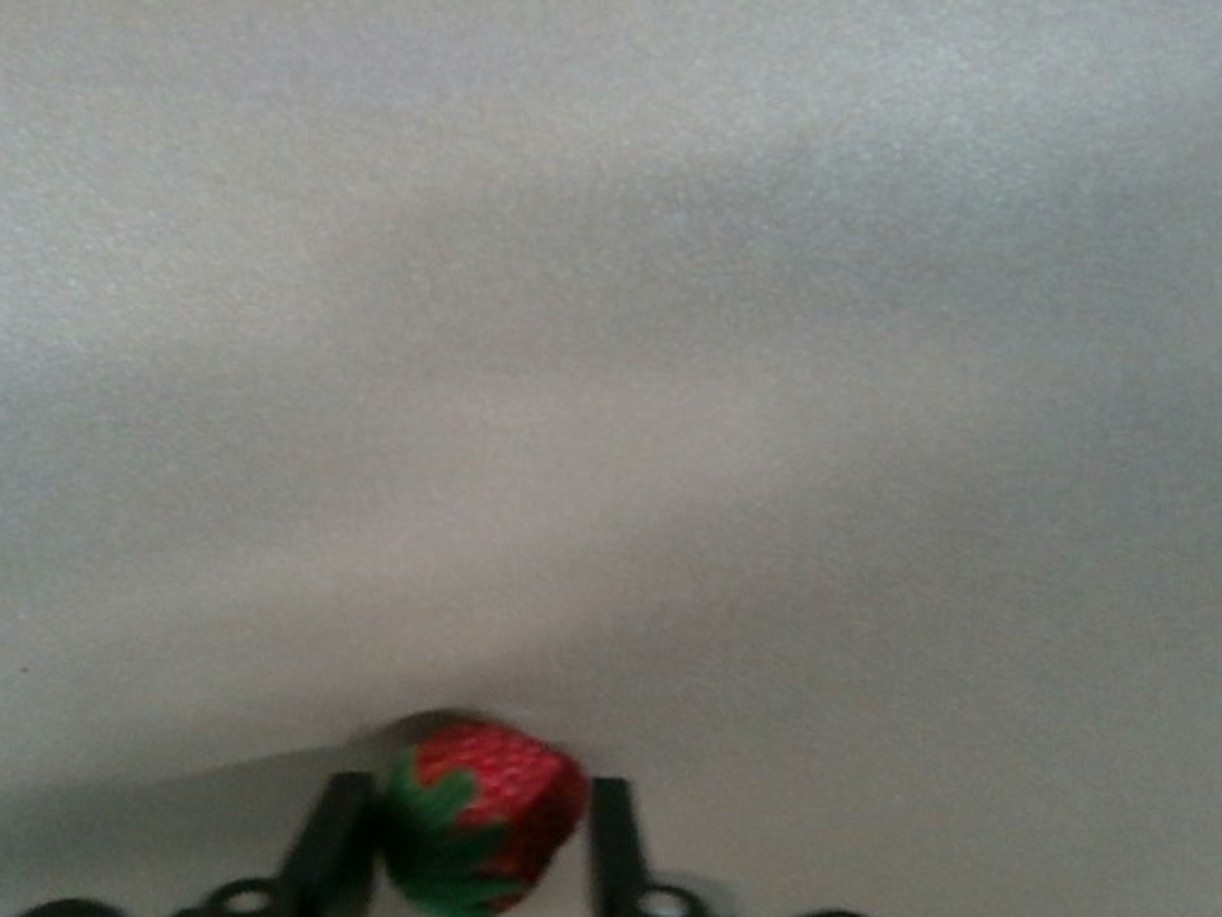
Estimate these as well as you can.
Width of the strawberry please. I'd say 0.029 metres.
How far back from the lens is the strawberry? Approximately 0.146 metres.
